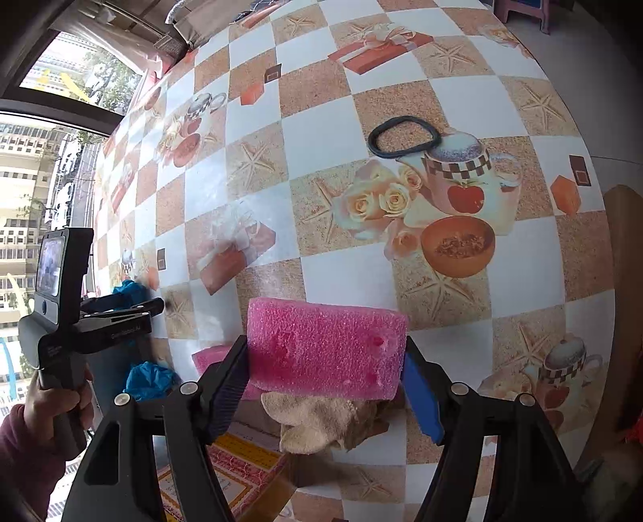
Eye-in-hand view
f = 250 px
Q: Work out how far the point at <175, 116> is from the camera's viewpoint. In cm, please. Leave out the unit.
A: 24.9
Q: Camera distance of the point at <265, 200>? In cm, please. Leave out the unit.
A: 19.7
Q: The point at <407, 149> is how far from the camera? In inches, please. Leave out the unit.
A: 5.9
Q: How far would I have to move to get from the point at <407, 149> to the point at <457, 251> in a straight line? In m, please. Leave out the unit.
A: 0.078
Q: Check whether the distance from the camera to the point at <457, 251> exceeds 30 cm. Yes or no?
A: No
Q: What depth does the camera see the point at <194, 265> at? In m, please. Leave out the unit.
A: 0.230
